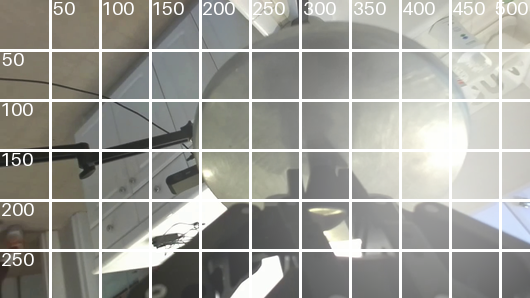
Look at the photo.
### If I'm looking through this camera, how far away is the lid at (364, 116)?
15 centimeters

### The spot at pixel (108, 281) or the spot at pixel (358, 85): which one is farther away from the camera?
The spot at pixel (108, 281)

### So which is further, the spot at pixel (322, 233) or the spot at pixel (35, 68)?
The spot at pixel (35, 68)

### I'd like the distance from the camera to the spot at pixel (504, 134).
126 centimeters

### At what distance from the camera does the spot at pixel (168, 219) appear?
126 centimeters

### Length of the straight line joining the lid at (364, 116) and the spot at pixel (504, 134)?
146 centimeters

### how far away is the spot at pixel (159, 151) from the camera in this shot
130 centimeters

